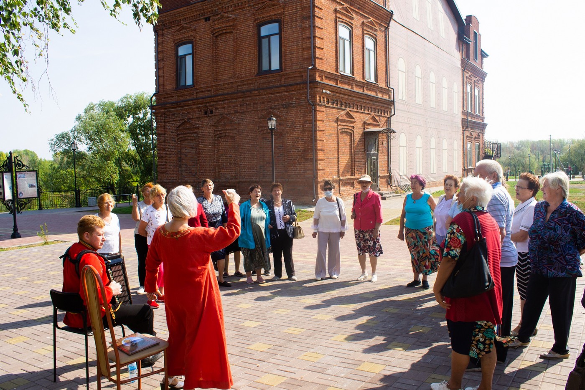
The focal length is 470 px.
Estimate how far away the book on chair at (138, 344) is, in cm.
400.8
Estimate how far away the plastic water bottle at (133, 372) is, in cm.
444.5
